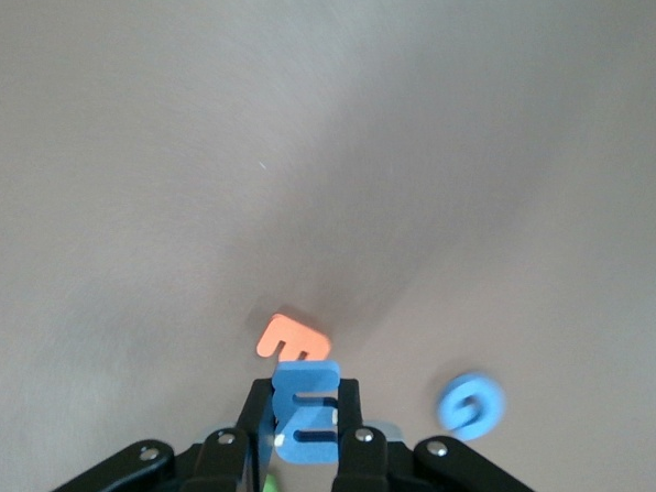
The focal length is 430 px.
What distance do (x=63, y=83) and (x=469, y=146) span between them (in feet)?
0.606

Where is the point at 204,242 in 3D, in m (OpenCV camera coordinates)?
(-0.056, -0.002, 0.195)

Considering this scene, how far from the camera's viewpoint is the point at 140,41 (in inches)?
7.14

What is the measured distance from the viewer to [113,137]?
18.4 cm

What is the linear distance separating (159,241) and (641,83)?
0.256m

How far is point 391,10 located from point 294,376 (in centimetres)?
16.7

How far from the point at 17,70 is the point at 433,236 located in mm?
196

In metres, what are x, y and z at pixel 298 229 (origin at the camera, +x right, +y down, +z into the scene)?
(-0.014, -0.008, 0.201)

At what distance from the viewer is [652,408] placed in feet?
0.802

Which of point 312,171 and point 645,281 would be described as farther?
point 645,281

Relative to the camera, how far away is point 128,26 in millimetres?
180

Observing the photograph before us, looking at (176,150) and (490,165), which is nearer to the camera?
(176,150)

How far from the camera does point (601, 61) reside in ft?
0.707

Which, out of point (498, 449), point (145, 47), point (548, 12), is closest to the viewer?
point (145, 47)

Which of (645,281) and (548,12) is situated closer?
(548,12)

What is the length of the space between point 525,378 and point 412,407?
0.065 m

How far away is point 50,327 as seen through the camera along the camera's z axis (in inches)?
7.41

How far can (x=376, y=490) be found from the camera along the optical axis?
8.8 centimetres

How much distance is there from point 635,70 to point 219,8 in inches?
8.32

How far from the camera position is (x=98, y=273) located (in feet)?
0.620

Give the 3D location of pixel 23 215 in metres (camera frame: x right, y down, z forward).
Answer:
(-0.130, -0.013, 0.182)

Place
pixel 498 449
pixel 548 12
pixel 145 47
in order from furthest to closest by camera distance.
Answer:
pixel 498 449 → pixel 548 12 → pixel 145 47

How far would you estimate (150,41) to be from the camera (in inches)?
7.16
